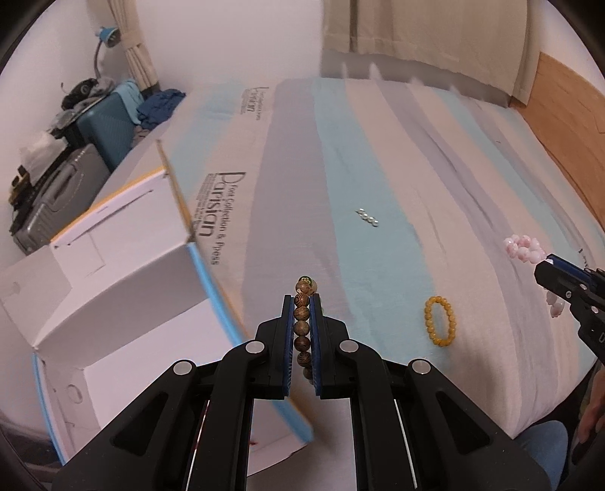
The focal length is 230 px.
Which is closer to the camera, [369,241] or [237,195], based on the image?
[369,241]

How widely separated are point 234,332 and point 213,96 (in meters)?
1.003

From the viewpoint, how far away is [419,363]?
0.205ft

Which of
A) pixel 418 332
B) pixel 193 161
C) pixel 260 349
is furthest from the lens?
pixel 193 161

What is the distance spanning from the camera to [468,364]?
23.8 cm

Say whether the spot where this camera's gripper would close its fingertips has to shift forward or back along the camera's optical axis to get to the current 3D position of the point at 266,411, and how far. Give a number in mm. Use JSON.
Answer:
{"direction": "forward", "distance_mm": 99}

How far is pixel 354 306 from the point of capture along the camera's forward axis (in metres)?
0.306

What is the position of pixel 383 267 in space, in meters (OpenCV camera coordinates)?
(0.126, 0.030, 0.340)

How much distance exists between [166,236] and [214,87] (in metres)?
0.844

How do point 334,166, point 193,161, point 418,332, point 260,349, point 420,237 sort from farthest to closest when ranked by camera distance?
point 193,161 > point 334,166 > point 420,237 > point 418,332 > point 260,349

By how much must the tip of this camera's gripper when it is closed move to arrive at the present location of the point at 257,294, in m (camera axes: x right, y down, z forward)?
(-0.061, 0.030, 0.192)

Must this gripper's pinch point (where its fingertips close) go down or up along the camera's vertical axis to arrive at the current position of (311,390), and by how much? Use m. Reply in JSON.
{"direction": "down", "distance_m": 0.137}

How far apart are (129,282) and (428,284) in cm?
40.7

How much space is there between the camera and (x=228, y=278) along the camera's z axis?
337 mm

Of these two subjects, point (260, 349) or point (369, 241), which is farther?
point (369, 241)

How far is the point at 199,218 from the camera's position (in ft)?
1.396

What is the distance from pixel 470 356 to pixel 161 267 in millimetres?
428

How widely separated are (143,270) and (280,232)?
0.229 meters

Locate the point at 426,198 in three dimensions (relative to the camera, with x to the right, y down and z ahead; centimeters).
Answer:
(26.5, -10.4, 43.2)

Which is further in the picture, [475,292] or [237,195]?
[237,195]

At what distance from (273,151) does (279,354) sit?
56.2cm

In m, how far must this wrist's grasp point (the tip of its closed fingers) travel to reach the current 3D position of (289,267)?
0.218

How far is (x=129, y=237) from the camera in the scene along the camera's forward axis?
0.379 m

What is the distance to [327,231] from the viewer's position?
387 mm

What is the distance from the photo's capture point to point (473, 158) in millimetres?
539

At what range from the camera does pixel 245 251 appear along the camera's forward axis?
0.368 metres

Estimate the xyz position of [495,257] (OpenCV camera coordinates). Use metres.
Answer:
(0.375, 0.018, 0.333)
